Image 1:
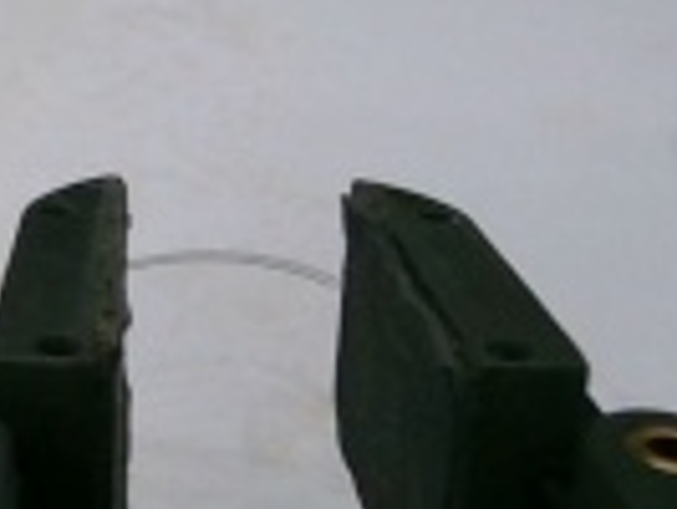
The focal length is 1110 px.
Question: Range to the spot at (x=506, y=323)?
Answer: 9 cm.

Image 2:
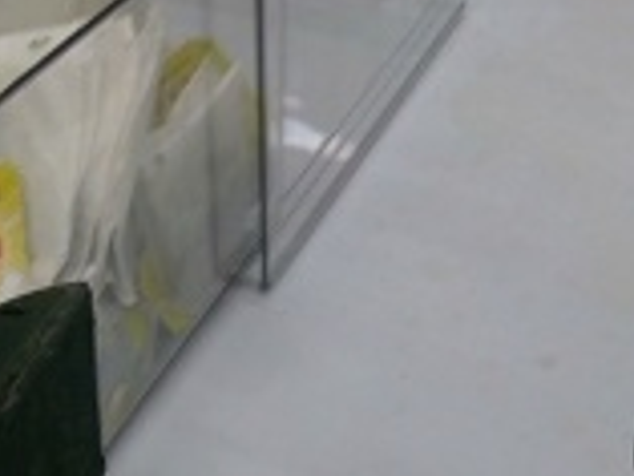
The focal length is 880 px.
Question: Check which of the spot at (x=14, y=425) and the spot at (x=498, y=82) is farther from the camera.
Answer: The spot at (x=498, y=82).

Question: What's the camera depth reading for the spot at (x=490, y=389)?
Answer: 22 cm.

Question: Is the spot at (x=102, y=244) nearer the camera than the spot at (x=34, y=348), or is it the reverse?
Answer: The spot at (x=34, y=348).

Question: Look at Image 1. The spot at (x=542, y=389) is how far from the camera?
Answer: 8 cm.

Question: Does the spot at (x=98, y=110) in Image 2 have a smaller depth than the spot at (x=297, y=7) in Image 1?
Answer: Yes.

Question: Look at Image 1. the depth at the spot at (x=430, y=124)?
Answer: 36 cm.

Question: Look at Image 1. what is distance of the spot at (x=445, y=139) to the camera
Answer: 35 cm.

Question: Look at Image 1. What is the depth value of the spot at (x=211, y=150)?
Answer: 35 cm.

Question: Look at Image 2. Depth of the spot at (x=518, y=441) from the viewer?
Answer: 21 cm.

